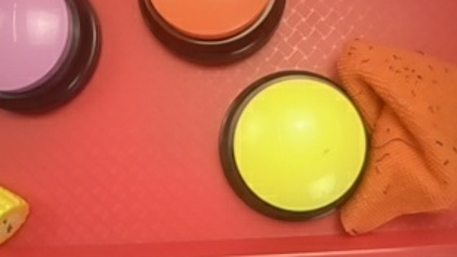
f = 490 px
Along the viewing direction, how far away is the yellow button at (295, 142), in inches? 10.4 in
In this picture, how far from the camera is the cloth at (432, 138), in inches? 10.8 in
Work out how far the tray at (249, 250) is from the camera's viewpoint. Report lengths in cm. 28.4 cm
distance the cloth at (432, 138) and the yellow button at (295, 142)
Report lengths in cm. 7.9 cm
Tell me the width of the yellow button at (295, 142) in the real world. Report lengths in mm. 82 mm
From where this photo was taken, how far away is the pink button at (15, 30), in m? 0.261 m
